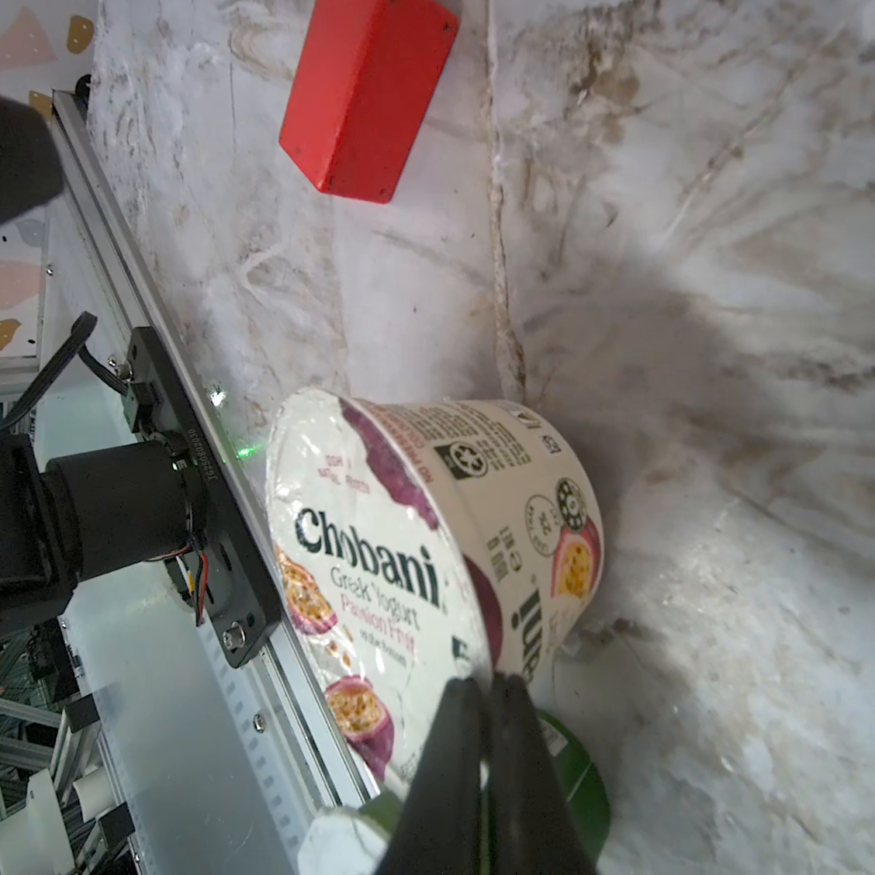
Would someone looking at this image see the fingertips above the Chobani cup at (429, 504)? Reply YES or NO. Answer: NO
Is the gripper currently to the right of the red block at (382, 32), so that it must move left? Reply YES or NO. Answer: YES
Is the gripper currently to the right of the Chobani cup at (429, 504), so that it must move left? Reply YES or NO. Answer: YES
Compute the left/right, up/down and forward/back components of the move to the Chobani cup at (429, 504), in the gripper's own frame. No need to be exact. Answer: left: 0.01 meters / up: 0.03 meters / forward: 0.01 meters
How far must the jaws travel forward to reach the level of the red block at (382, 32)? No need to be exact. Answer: roughly 0.11 meters
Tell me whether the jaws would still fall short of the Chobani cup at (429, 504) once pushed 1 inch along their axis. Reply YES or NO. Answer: NO
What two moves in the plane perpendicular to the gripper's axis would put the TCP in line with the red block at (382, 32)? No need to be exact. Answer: left: 0.03 meters / up: 0.11 meters
